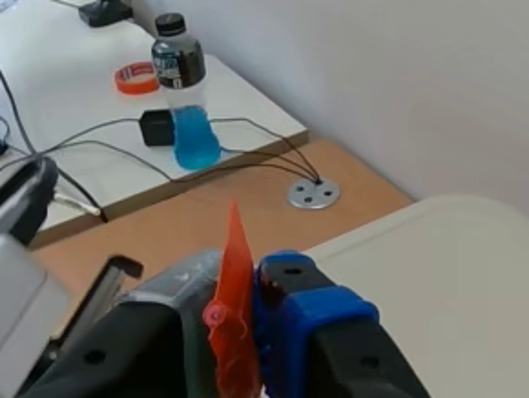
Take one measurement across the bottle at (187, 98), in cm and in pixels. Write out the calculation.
True size ≈ 22.5 cm
Opposite edges: (167, 15), (203, 166)
Size in pixels = sqrt((203 - 167)^2 + (166 - 15)^2) = 155 px
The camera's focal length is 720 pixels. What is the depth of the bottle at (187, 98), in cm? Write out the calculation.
Depth = focal length * true size / size in pixels = 720 * 22.5 / 155 = 104.5 cm
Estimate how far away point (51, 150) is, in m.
1.132
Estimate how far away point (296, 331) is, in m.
0.103
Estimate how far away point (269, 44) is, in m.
1.188
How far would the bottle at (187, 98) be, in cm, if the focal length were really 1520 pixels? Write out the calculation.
Depth = focal length * true size / size in pixels = 1520 * 22.5 / 155 = 220.6 cm
